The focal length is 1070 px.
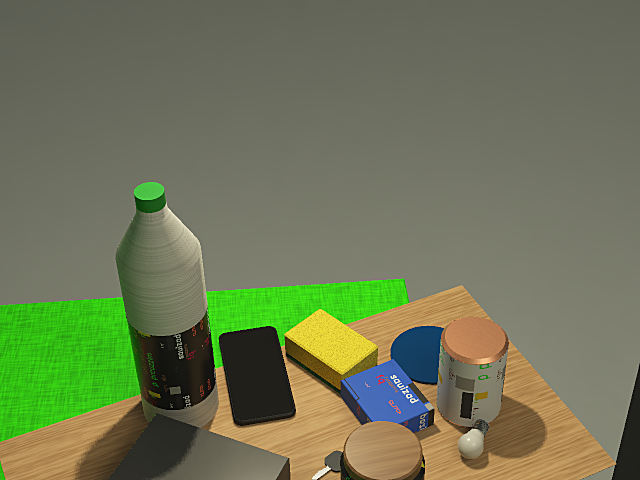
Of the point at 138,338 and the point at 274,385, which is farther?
the point at 274,385

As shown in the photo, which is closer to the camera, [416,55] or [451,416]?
[451,416]

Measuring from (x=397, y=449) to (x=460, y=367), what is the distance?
173 millimetres

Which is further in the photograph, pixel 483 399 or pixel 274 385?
pixel 274 385

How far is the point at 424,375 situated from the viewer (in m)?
1.271

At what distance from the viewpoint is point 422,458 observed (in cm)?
102.4

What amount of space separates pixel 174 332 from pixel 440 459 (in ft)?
1.070

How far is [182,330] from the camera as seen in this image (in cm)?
111.8

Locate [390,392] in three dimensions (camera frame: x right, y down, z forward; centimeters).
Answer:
(8.0, 17.4, 121.7)

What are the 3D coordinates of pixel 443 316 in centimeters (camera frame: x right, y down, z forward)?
(15.7, 9.7, 135.5)

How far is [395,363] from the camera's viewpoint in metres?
1.252

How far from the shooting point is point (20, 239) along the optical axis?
2777mm

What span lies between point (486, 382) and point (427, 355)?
14.4 centimetres

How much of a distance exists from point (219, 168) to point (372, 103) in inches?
21.76

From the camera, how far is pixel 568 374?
236.7 cm

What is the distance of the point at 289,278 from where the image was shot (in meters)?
2.636

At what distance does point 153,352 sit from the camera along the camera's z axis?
113.4 cm
